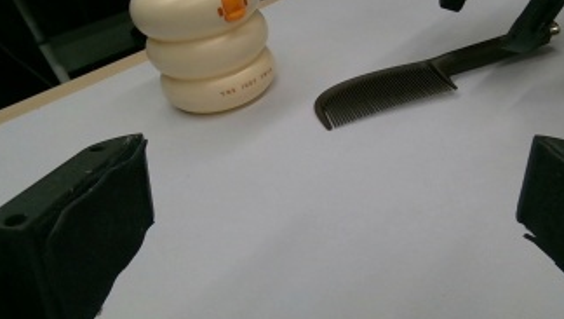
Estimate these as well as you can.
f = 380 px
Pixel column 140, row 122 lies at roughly 33 cm from the camera.
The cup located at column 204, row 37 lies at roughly 28 cm from the camera.
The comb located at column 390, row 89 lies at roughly 29 cm from the camera.
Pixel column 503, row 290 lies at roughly 16 cm from the camera.
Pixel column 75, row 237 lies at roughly 7 cm from the camera.
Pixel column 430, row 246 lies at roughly 18 cm from the camera.
